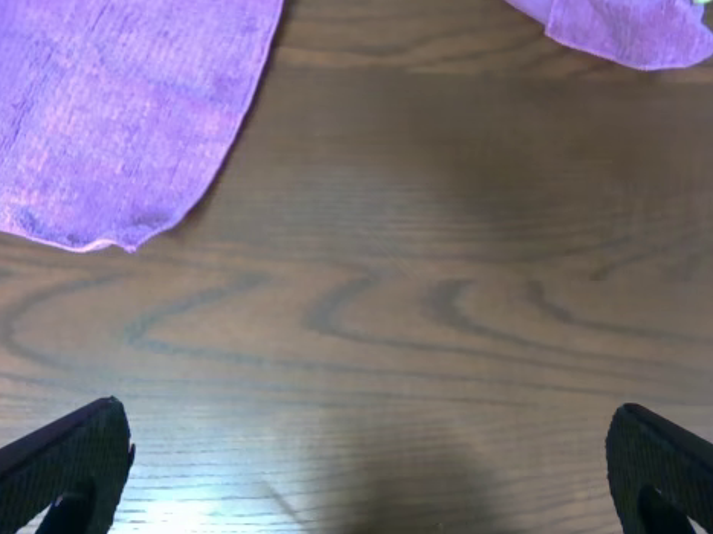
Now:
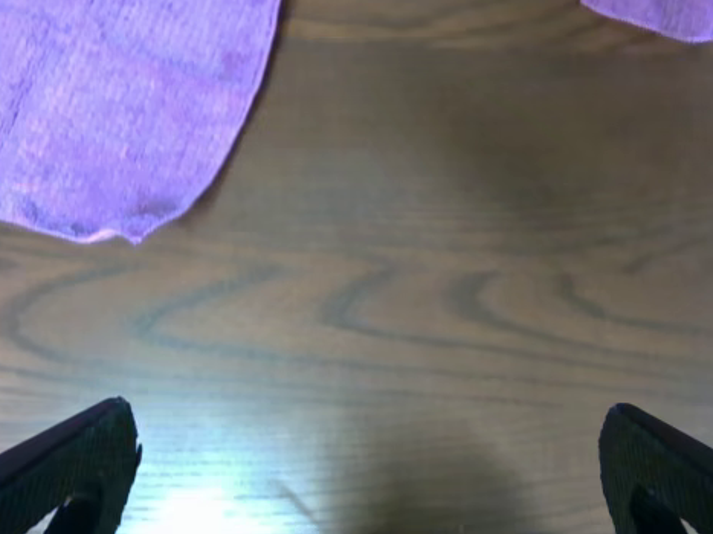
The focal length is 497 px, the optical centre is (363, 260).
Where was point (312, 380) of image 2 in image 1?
[297, 383]
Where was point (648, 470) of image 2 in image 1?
on the gripper
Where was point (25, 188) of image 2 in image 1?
[23, 201]
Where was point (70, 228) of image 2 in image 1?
[66, 238]
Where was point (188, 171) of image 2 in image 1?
[180, 185]
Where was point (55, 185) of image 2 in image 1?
[53, 198]
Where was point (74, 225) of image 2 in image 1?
[69, 235]
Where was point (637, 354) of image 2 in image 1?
[604, 356]
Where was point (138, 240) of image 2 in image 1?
[132, 249]
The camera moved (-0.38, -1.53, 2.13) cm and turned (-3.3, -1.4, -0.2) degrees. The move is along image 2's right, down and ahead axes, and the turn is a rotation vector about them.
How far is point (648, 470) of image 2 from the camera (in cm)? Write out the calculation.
In image 1: it moves with the camera, so can't triangulate
Estimated depth ≈ 8.0 cm
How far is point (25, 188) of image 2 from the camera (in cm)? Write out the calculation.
In image 1: (23, 201)
Lens distortion: small
Corrected for the turn = (23, 201) rotated by (3.3, 1.4, 0.2) degrees = (38, 172)
Shift in y = 172 − 188 = -16 px
Pixels from centre = 172 − 260 = -88 px
Depth = (focal length × move down − pixels from centre × move ahead) ÷ shift = (497 × (-1.53) − (-88) × 2.13) ÷ (-16) = (-760.41 − (-187.44)) ÷ (-16) = -572.97 ÷ (-16) = 35.8 cm
